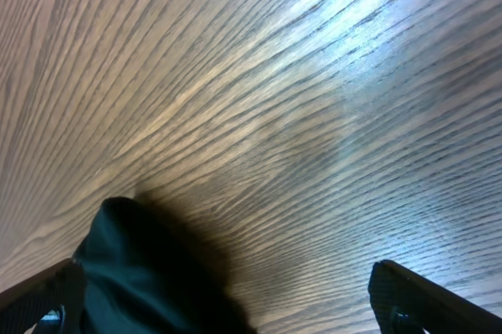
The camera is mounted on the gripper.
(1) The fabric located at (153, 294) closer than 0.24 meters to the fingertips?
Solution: yes
